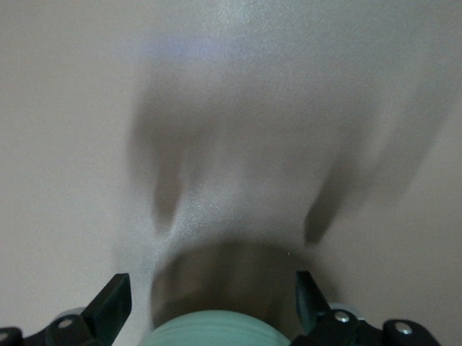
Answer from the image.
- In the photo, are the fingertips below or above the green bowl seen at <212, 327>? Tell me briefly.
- In the photo, the fingertips are above the green bowl seen at <212, 327>.
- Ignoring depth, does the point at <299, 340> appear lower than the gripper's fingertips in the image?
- Yes.
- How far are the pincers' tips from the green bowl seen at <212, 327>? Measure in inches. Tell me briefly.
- The distance from the fingertips to the green bowl seen at <212, 327> is 1.3 in.
